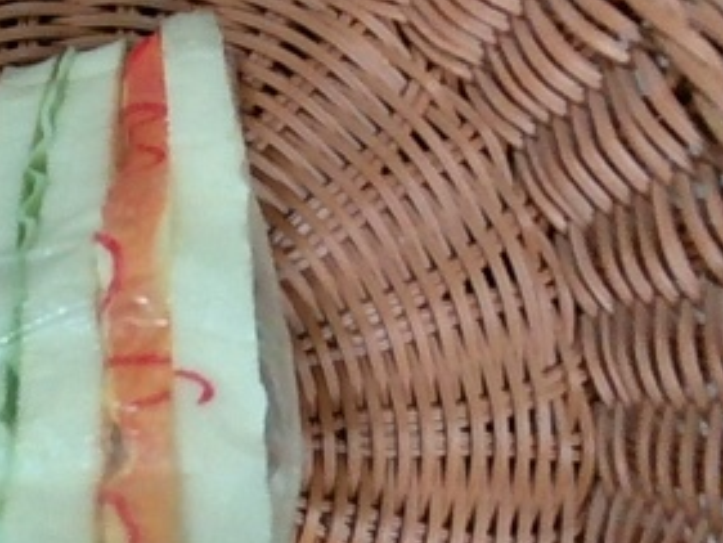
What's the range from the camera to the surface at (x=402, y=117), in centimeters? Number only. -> 20.7
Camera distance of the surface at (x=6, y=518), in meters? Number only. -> 0.119
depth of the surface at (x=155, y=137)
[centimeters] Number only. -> 16.4
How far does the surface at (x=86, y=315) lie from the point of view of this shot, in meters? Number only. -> 0.138
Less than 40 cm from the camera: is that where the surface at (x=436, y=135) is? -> Yes.
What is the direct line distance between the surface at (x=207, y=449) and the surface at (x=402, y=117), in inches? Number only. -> 3.9
